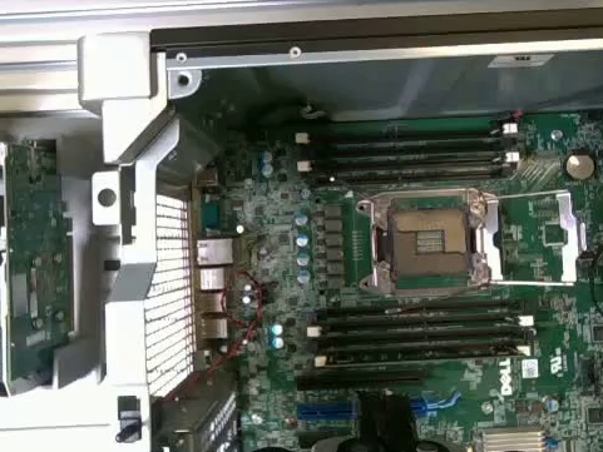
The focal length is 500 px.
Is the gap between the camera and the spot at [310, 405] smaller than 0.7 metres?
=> Yes.
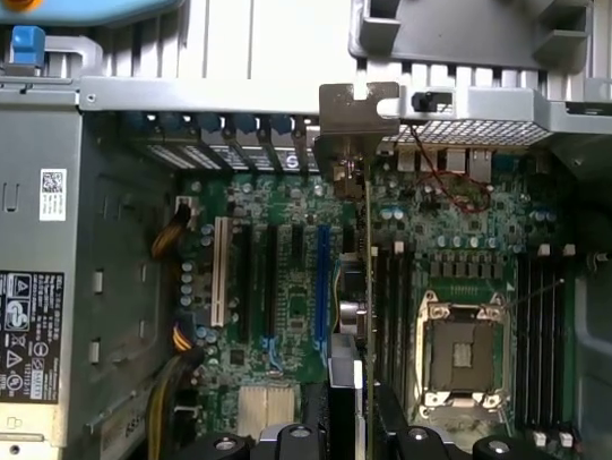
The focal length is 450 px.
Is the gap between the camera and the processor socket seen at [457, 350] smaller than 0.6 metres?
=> Yes.
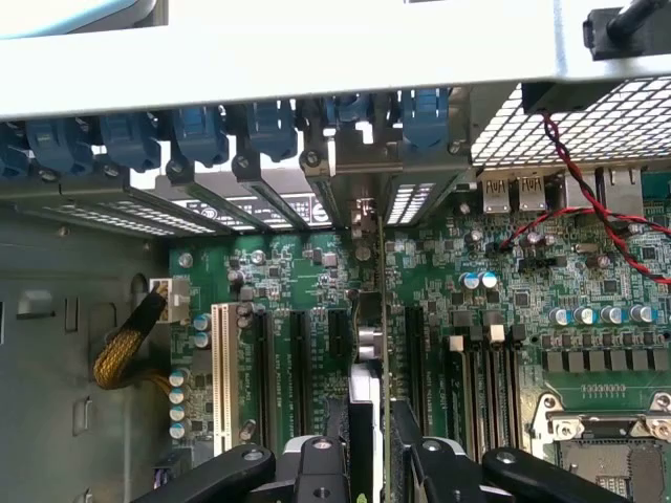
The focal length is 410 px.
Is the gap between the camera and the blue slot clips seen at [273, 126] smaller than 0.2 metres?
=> Yes.
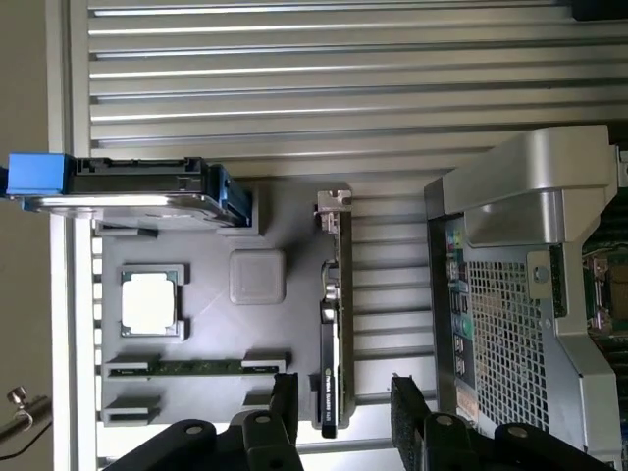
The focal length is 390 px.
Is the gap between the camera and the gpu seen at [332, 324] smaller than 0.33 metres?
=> Yes.
